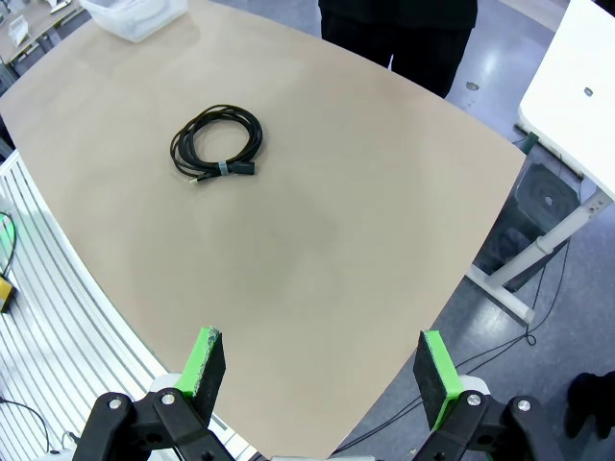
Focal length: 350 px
is pixel (73, 233) closer than 20 centimetres to the camera No
What depth would a depth sensor at the camera report for pixel (576, 325)? In this image, the depth of pixel (576, 325) is roughly 112.5 centimetres.
Q: distance between pixel (261, 248) and pixel (602, 155)? Measured in 3D, the distance from pixel (261, 248) to pixel (602, 155) is 68.6 centimetres.
